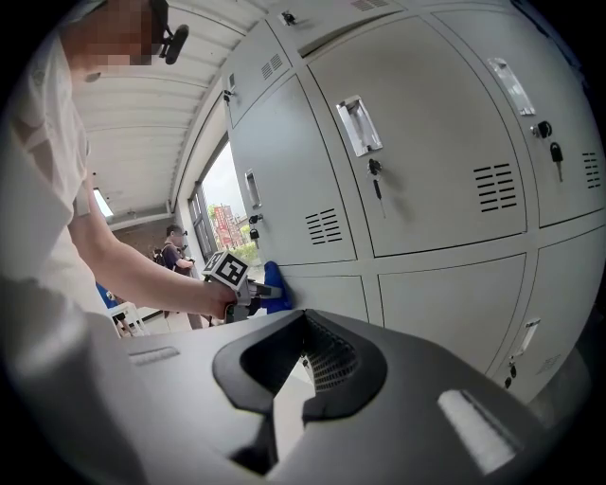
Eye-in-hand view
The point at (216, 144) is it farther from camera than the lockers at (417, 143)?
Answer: Yep.
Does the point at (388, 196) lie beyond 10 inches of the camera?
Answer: Nope.
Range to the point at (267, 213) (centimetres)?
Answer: 34.8 centimetres.
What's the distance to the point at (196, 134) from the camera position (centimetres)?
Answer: 142.0 centimetres.
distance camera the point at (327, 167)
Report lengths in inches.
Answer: 9.1 inches.
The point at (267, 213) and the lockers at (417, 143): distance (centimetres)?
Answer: 32.8 centimetres.
